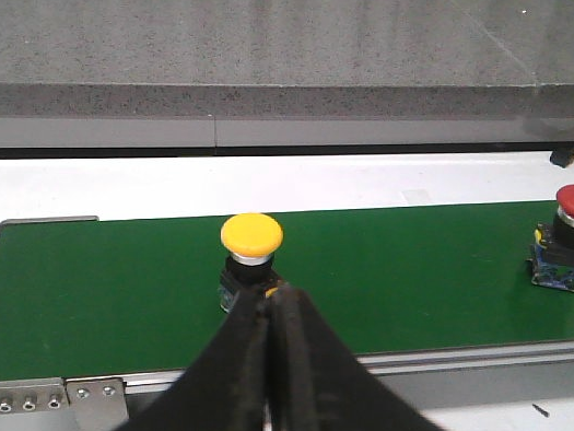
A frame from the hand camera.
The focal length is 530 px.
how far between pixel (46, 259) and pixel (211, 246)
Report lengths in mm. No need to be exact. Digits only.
123
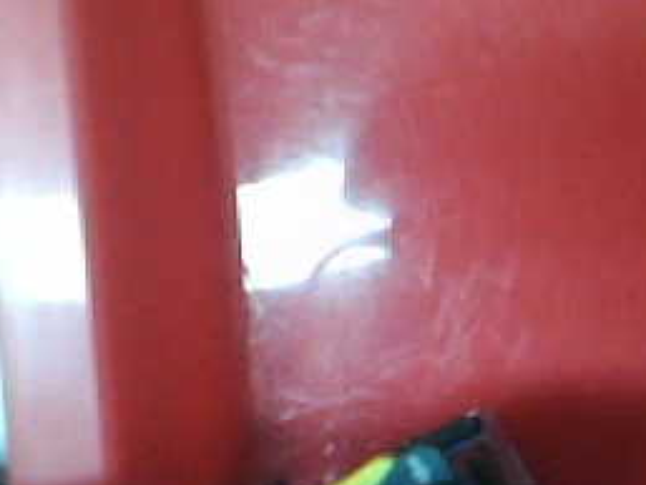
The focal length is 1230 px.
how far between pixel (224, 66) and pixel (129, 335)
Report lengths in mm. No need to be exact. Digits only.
44
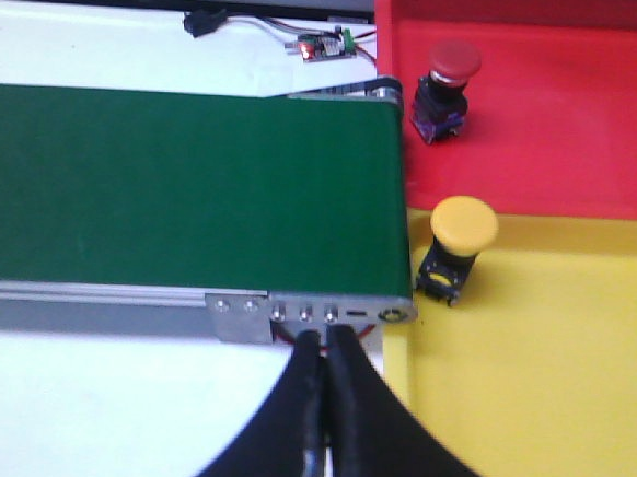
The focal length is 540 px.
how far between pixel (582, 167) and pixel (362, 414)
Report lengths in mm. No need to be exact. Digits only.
401
